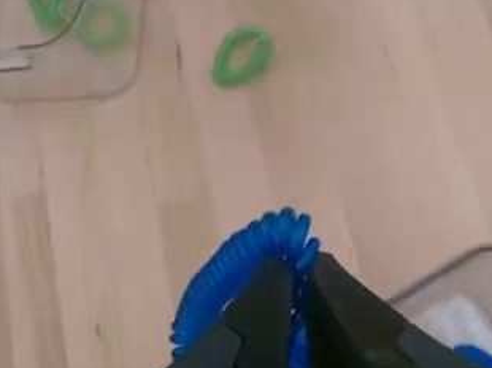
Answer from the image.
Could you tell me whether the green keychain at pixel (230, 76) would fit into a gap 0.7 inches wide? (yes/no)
no
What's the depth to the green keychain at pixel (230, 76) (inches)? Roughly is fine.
16 inches
